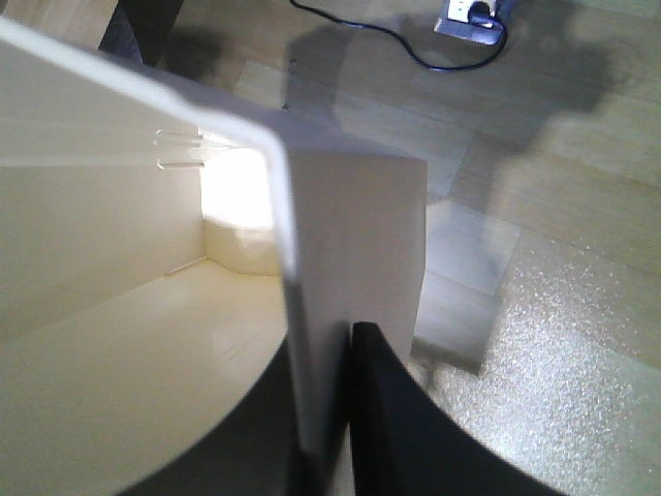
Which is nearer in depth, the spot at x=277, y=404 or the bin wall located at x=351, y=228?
The spot at x=277, y=404.
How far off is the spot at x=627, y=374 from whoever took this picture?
940mm.
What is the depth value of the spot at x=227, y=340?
452mm.
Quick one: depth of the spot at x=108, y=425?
314mm.
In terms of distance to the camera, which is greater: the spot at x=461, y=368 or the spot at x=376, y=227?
The spot at x=461, y=368.
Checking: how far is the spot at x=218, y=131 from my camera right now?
104mm.
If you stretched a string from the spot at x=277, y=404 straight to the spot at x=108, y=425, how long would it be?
276mm.
